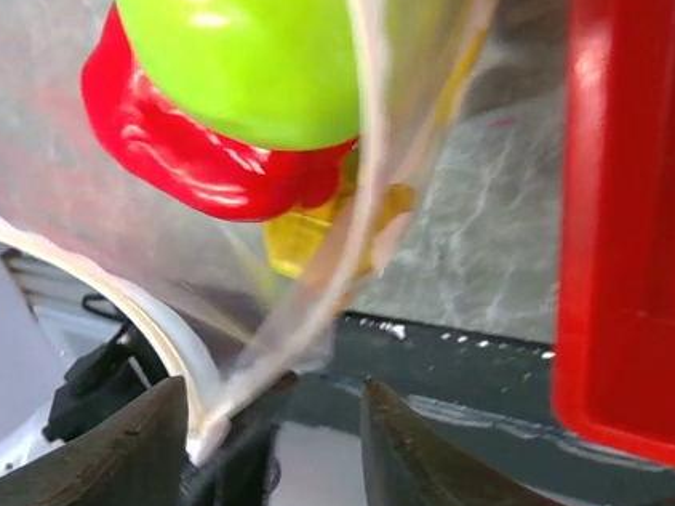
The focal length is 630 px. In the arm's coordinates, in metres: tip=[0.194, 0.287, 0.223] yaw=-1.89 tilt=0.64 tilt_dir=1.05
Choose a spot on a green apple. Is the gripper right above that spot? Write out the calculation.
Green apple: at (234, 18)
Spot straight below the gripper: (568, 91)
Gap right in the picture ≈ -0.029 m
Gap up in the picture ≈ 0.072 m
Picture right, in the arm's axes = (cos(yaw), sin(yaw)) = (cos(-1.89), sin(-1.89)) = (-0.314, -0.949)
Picture up, in the arm's axes = (-sin(yaw), cos(yaw)) = (0.949, -0.314)
Move = gap right · picture right + gap up · picture up = -0.029 · (-0.314, -0.949) + 0.072 · (0.949, -0.314) = (0.077, 0.005) m
New position = tip + move = (0.194, 0.287) + (0.077, 0.005) = (0.271, 0.292) m
Distance to move = √(0.077² + 0.005²) = 0.077 m
Lined up (within 0.02 m)? 0.077 ≥ 0.02, so no
